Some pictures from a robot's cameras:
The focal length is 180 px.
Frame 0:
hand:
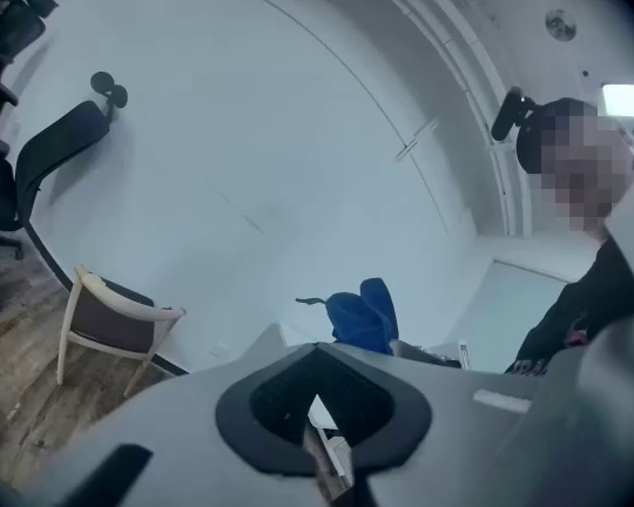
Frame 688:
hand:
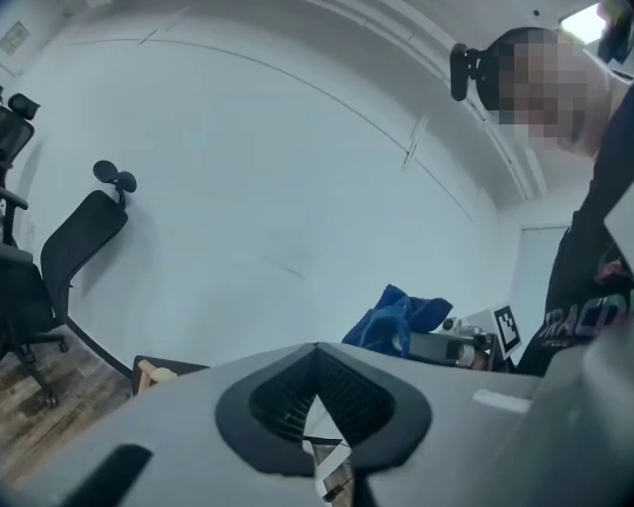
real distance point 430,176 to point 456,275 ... 76.2 cm
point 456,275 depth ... 116.9 cm
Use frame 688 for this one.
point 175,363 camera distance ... 68.2 cm
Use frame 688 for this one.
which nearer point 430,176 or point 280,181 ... point 280,181
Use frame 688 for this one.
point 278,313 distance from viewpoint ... 86.1 cm
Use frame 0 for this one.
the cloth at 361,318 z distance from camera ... 16.8 cm
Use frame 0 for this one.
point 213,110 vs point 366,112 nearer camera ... point 213,110
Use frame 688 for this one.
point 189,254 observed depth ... 75.7 cm
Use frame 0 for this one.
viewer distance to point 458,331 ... 183.8 cm
